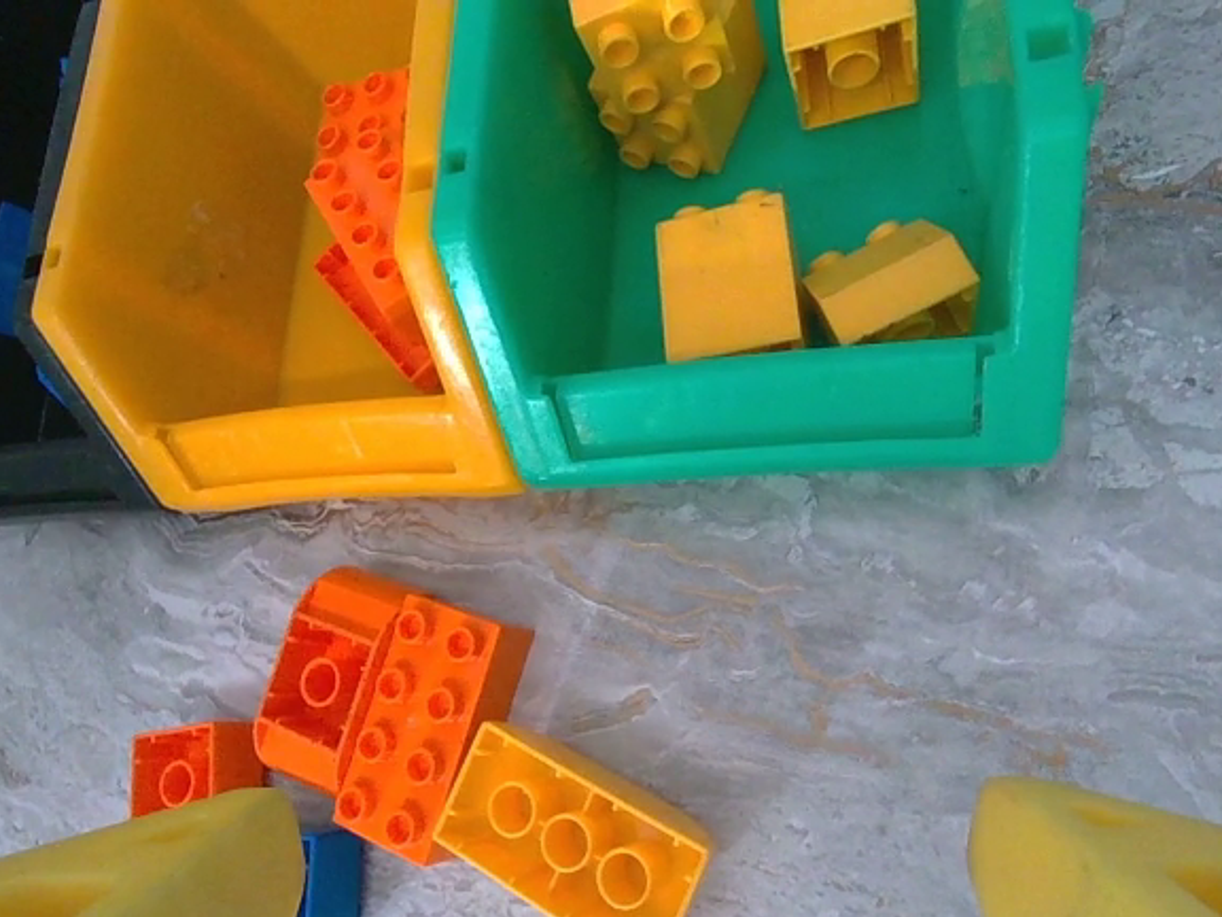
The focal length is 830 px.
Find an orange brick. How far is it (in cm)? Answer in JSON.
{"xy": [446, 680], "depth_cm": 21.5}
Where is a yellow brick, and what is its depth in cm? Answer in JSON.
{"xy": [851, 58], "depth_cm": 21.0}
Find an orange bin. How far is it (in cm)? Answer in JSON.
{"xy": [234, 381], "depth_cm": 26.2}
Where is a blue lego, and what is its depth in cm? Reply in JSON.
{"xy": [334, 854], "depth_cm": 22.1}
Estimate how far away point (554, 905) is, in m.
0.19
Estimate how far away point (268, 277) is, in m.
0.28
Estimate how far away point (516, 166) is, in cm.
18.6
